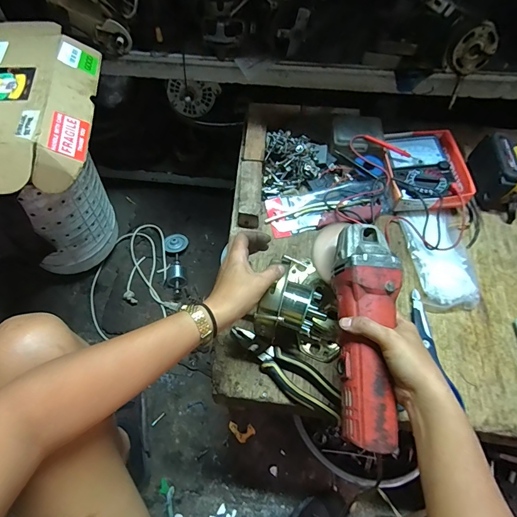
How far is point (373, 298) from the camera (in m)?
0.387
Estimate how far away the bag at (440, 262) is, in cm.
59.8
